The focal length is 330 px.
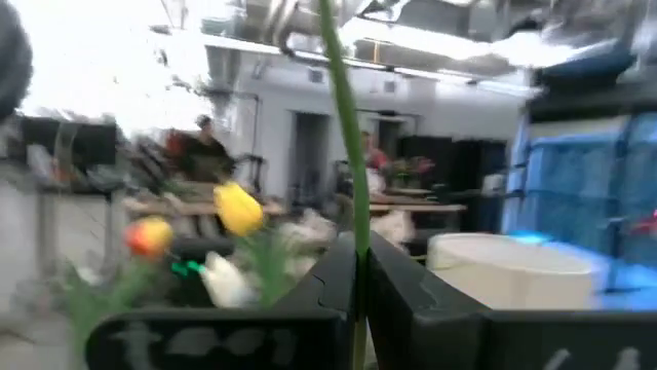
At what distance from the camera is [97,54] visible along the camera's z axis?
321.9 cm

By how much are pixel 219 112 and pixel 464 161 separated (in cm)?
304.6

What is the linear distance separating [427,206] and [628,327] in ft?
12.266

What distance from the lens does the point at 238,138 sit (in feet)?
12.617

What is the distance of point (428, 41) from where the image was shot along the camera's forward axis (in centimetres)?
351.1

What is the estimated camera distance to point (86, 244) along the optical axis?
9.702 feet

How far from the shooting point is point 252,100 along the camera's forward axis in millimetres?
3850

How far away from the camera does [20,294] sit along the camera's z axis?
103.71 inches

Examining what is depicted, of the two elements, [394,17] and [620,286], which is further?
[620,286]

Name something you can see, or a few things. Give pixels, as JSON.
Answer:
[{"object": "thin green stem", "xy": [356, 157]}]

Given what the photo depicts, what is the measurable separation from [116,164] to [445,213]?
3.234 meters

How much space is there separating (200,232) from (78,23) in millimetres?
2311

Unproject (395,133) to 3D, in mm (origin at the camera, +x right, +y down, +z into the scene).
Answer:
(864, -730, 4419)

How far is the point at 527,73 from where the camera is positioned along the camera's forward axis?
457.7 centimetres

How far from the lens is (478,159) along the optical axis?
13.888ft

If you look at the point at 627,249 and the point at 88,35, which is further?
the point at 627,249

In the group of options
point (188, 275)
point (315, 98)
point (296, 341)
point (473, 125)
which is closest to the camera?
point (296, 341)

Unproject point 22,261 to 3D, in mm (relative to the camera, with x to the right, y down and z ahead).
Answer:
(-2546, 605, 2717)
